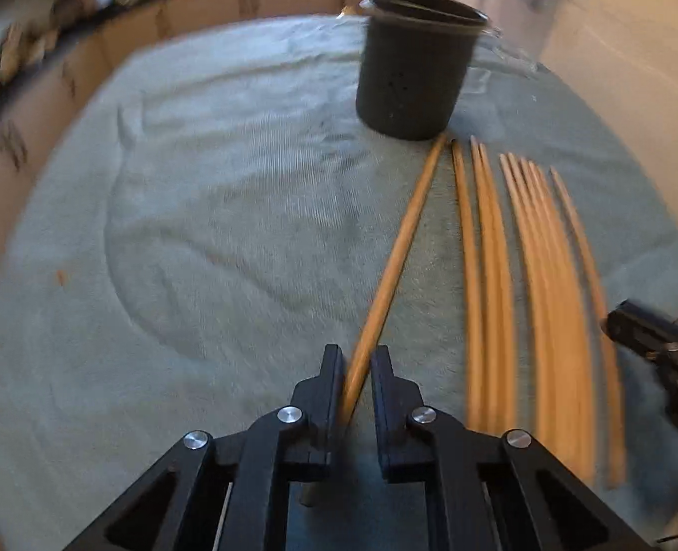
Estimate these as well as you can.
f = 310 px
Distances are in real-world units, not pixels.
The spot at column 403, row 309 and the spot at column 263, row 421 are 8 cm apart.
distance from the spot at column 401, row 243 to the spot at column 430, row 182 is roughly 5 cm
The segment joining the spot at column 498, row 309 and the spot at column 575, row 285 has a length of 6 cm.
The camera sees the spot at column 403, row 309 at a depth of 14 cm.
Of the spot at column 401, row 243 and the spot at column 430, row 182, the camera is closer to the spot at column 401, row 243.
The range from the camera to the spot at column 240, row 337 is 13 cm.
